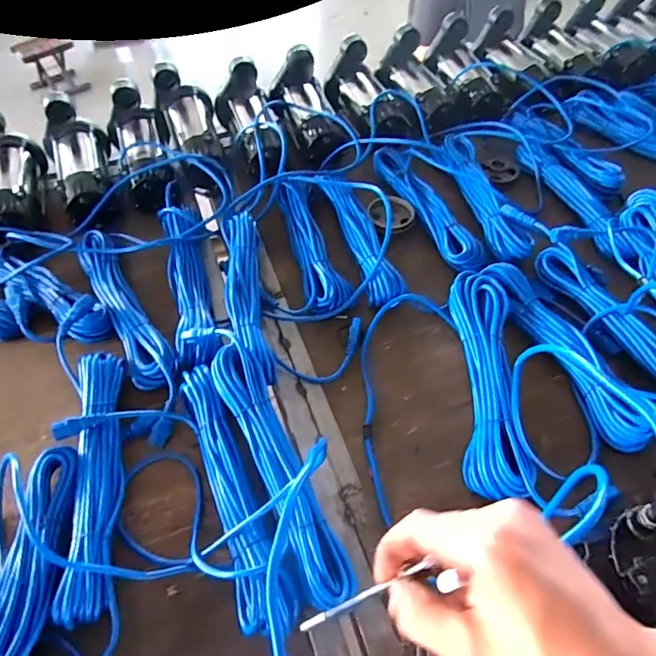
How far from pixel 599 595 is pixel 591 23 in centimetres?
152.1

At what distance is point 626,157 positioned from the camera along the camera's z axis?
111.6 cm

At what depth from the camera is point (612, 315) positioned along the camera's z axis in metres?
0.77

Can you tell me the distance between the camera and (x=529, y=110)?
44.53 inches

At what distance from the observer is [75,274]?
0.90 metres

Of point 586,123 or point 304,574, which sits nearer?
point 304,574

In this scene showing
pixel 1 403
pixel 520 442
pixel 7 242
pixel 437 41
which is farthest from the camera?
pixel 437 41

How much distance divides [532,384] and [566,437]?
0.09 metres

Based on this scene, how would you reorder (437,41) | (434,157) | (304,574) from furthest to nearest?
(437,41) → (434,157) → (304,574)

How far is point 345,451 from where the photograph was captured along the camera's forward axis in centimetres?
68.1

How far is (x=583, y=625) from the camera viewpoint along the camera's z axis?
0.22 meters

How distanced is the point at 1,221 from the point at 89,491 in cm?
57.4

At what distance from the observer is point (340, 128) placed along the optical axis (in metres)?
1.03

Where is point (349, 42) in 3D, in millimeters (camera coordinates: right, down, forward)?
(49, -641, 1121)

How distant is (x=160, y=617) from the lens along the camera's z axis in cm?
56.8

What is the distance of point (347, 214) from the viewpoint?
93.5cm

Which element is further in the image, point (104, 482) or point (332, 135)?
point (332, 135)

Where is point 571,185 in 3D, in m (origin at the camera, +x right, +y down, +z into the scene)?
(0.474, -0.278, 0.972)

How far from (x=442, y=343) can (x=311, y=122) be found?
0.56 metres

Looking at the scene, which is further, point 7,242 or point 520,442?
point 7,242

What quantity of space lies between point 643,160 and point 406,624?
118.2 cm

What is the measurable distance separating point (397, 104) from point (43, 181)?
0.78m

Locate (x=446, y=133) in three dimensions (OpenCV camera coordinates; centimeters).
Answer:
(25.8, -42.3, 108.6)
